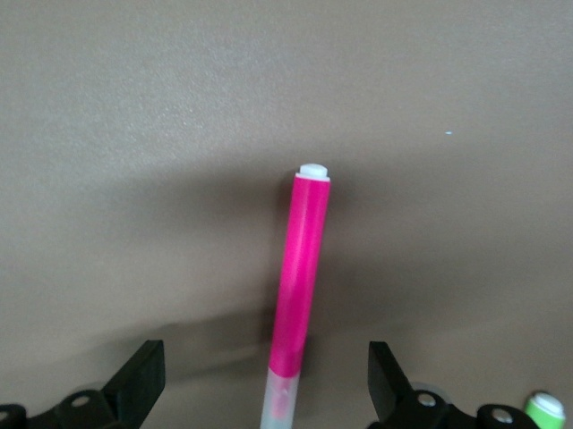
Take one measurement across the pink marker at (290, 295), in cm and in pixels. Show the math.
True span: about 1.4 cm
Edges: (278, 294), (311, 299)
Span in pixels = sqrt((311 - 278)^2 + (299 - 294)^2) = 33 px
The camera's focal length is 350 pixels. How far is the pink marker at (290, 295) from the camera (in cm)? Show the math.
Depth = focal length * true span / span in pixels = 350 * 1.4 / 33 = 14.8 cm
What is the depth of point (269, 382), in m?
0.164
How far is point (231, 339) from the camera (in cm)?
16.3
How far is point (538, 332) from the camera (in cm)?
18.4
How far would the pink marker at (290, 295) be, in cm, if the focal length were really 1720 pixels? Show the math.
Depth = focal length * true span / span in pixels = 1720 * 1.4 / 33 = 73.0 cm
